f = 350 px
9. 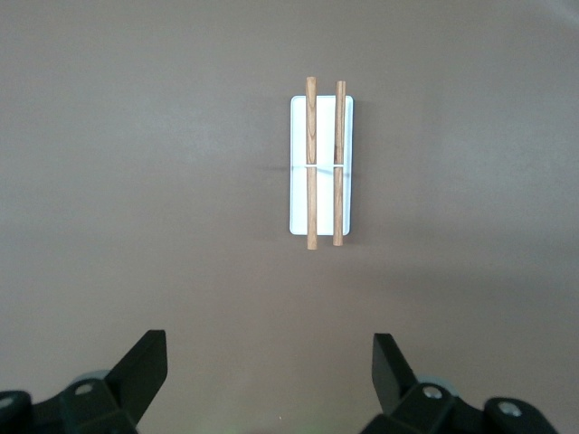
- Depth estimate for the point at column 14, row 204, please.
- The camera's distance to the point at column 14, row 204 comes out to 66.1 cm.
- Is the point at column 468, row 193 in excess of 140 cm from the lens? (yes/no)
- no
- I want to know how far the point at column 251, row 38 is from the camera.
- The point at column 251, row 38 appears at a camera distance of 59.9 cm.
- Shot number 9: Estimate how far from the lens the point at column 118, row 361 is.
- Measured from the camera, the point at column 118, row 361 is 69.3 cm away.
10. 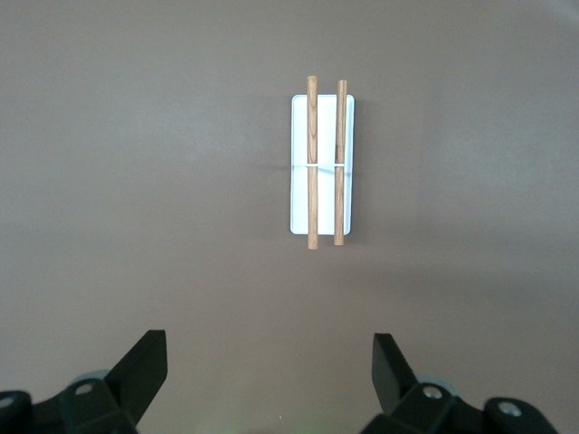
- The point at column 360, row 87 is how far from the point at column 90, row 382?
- The point at column 90, row 382 and the point at column 360, row 87 sit about 58.0 cm from each other.
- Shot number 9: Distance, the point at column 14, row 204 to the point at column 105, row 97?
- The point at column 105, row 97 lies at a distance from the point at column 14, row 204 of about 27.3 cm.
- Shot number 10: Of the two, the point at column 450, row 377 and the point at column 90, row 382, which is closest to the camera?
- Of the two, the point at column 450, row 377 and the point at column 90, row 382, the one nearest the camera is the point at column 90, row 382.
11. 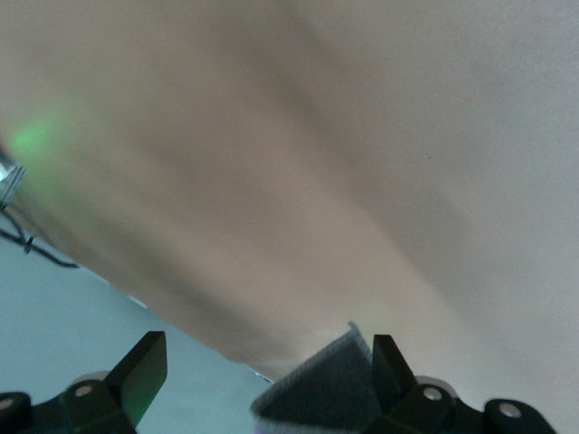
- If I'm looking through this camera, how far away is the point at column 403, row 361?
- The camera is separated from the point at column 403, row 361 by 12.4 cm.
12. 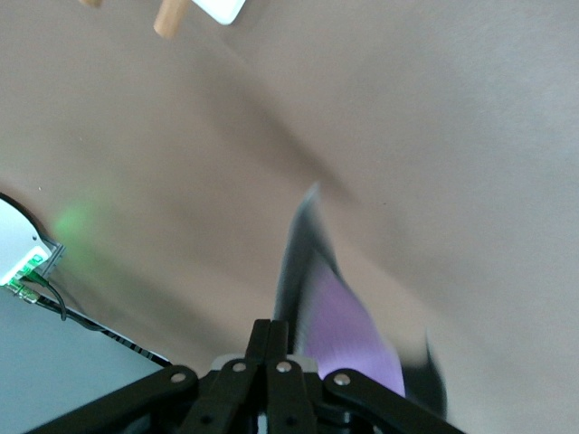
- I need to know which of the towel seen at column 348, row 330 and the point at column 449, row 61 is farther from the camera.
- Ranking the towel seen at column 348, row 330 and the point at column 449, row 61 by depth, the farther comes out as the point at column 449, row 61.
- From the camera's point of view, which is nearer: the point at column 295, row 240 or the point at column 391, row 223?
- Comparing the point at column 295, row 240 and the point at column 391, row 223, the smaller distance from the camera belongs to the point at column 295, row 240.
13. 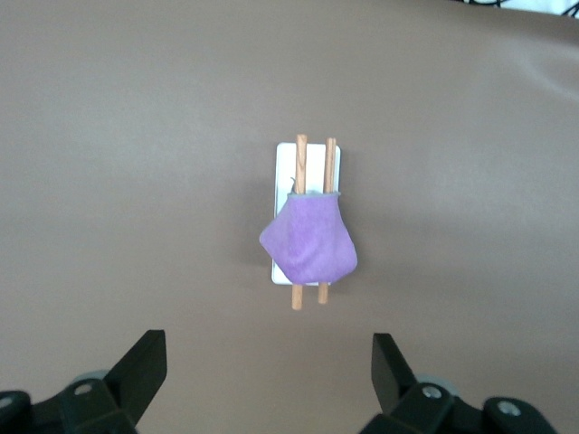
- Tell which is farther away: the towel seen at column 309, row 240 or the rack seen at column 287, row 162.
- Of the pair the towel seen at column 309, row 240 and the rack seen at column 287, row 162, the one farther out is the rack.
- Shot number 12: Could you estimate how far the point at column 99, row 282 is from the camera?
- Relative to the camera, the point at column 99, row 282 sits at a depth of 65.0 cm.
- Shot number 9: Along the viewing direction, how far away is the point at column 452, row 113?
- Relative to the camera, the point at column 452, row 113 sits at a depth of 59.6 cm.
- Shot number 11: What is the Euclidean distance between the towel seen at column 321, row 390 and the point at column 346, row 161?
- As the crow flies, the towel seen at column 321, row 390 to the point at column 346, row 161 is 20.8 cm.
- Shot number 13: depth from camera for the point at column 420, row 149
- From the lens, the point at column 420, row 149 is about 59.9 cm away.
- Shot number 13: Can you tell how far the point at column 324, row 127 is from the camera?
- The depth at the point at column 324, row 127 is 59.2 cm.
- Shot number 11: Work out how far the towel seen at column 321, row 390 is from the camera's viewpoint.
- The camera's distance to the towel seen at column 321, row 390 comes out to 25.5 cm.
